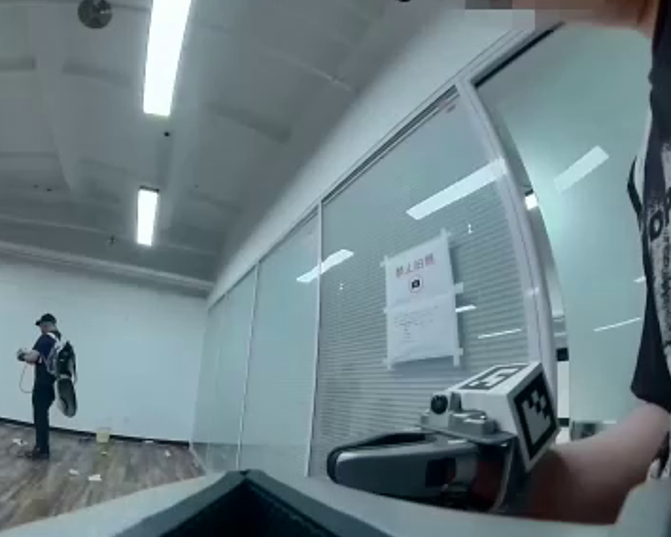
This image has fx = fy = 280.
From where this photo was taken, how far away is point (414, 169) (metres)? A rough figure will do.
1.41m from the camera.
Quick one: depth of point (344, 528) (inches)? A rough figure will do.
I'd say 2in.
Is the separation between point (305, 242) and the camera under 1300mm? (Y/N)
N
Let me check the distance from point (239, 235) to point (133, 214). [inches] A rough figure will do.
Close to 78in.
